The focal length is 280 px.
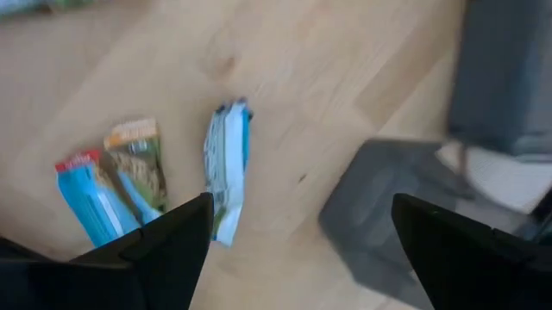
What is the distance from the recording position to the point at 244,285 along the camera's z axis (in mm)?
295

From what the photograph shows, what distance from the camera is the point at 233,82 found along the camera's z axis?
0.804 ft

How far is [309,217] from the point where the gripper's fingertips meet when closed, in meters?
0.200

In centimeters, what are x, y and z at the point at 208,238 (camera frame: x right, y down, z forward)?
(-2.4, 2.9, 9.8)

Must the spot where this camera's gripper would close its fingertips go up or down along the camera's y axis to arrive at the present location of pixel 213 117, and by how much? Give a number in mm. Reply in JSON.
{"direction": "up", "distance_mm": 52}

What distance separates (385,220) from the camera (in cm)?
32.9

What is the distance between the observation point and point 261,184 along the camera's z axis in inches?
10.86

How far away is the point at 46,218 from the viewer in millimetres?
224

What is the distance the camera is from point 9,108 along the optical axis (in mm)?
201

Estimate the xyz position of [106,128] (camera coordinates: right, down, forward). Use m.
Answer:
(-0.137, -0.023, 0.223)

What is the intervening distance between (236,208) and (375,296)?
24.1cm

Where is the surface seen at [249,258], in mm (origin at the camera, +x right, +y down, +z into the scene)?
(-29, 106, 290)

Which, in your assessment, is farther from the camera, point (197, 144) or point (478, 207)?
point (478, 207)

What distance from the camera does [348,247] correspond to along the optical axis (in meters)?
0.322

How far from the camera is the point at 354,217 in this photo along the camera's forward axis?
1.032 ft

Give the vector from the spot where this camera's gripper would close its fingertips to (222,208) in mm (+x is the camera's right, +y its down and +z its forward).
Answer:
(-58, 27, 134)

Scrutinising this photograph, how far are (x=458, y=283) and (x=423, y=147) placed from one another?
28.5 centimetres

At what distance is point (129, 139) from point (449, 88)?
1.111 ft

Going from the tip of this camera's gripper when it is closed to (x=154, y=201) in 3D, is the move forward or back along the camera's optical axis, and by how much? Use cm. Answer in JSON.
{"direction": "forward", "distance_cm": 11.8}

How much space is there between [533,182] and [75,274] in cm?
53.5

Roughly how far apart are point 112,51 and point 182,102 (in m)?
0.063

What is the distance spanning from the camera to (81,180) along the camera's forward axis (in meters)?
0.202

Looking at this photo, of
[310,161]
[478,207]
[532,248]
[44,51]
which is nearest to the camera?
[532,248]

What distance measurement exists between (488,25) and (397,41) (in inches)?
4.39

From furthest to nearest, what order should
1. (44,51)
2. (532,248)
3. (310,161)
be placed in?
(310,161), (44,51), (532,248)

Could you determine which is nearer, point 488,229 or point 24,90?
point 488,229

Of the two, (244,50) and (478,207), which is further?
(478,207)
